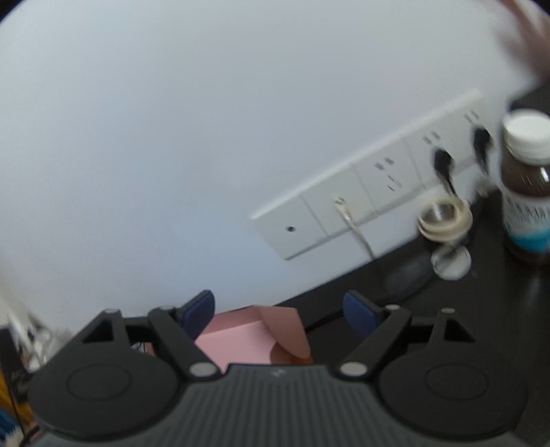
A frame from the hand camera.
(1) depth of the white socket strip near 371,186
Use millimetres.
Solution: 310 mm
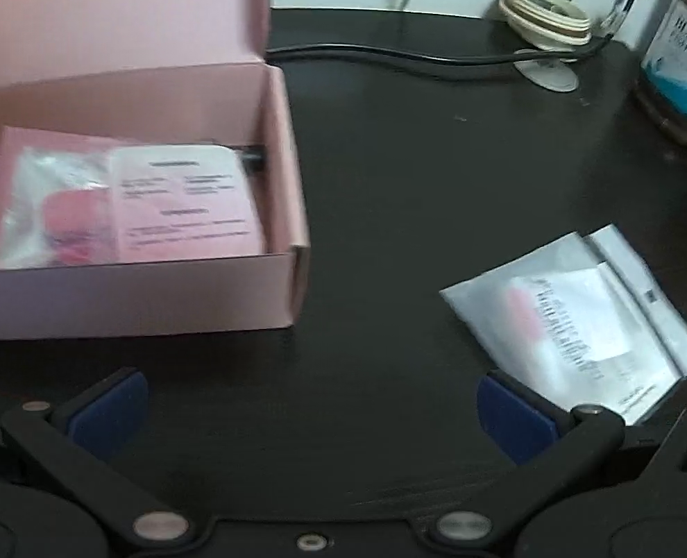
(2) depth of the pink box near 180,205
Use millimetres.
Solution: 212 mm
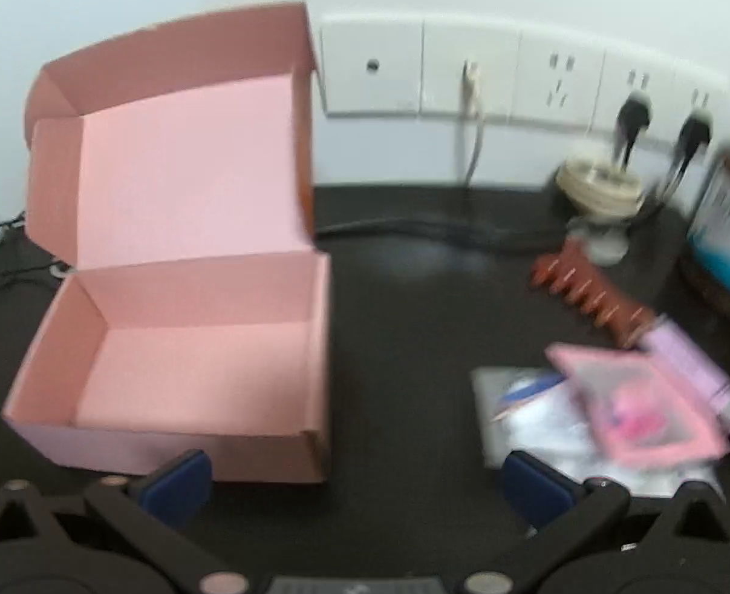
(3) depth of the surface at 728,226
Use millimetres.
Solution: 265 mm
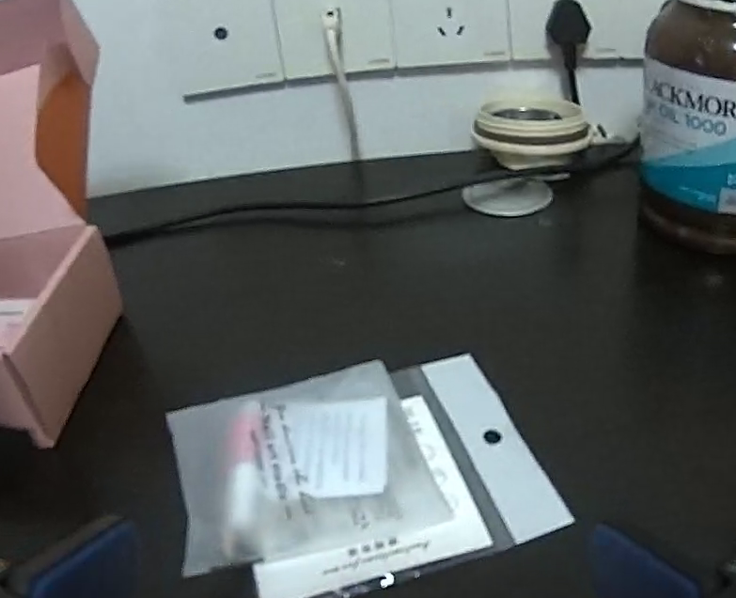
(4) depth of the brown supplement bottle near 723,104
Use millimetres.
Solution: 317 mm
